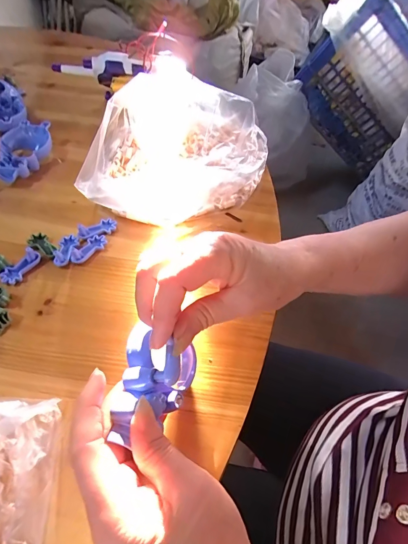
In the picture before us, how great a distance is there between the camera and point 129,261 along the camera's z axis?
0.32 metres

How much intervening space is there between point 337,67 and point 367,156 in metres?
0.39

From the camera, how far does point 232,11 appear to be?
113.5cm

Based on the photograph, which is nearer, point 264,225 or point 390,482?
point 390,482

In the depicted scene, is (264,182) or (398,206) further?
(398,206)

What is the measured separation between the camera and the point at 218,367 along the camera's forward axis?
0.26 m

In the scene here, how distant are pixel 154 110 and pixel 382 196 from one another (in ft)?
3.04

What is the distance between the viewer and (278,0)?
5.560ft

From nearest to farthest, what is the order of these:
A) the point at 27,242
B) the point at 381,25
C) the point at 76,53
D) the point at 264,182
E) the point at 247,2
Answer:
the point at 27,242 < the point at 264,182 < the point at 76,53 < the point at 381,25 < the point at 247,2

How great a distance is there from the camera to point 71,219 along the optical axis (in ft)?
1.18

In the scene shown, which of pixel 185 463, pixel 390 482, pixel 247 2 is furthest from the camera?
pixel 247 2

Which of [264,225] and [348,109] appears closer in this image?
[264,225]

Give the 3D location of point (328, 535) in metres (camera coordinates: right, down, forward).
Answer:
(0.102, 0.217, 0.251)

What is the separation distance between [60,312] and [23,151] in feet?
0.90

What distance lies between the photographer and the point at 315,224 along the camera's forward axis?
1539mm

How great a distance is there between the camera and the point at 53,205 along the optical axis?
0.37 m

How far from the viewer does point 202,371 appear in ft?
0.83

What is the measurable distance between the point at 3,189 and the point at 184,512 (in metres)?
0.39

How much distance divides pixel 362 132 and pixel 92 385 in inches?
59.20

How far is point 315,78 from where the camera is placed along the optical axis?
3.908ft

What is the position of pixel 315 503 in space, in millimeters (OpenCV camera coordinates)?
(97, 202, 267)

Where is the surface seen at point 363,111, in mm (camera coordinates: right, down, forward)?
(633, -637, 1243)

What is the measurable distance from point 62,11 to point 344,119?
1139 mm
